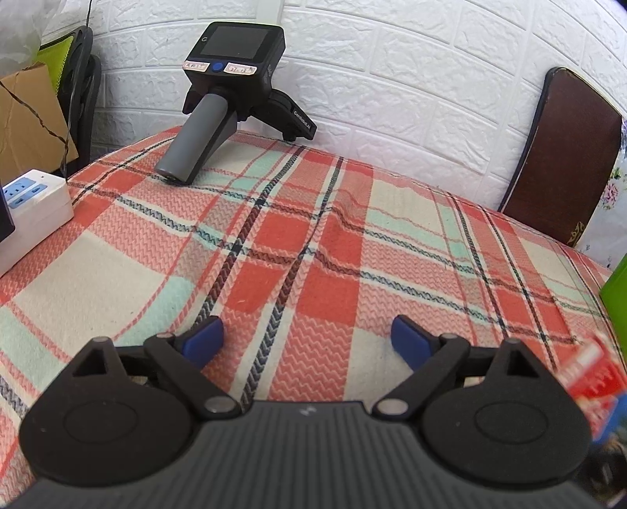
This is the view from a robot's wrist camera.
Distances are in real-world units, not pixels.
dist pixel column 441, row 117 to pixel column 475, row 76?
about 0.076 m

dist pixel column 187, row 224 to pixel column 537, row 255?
about 0.363 m

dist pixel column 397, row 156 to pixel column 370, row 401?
about 0.332 m

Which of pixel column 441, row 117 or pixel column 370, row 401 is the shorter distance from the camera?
pixel column 370, row 401

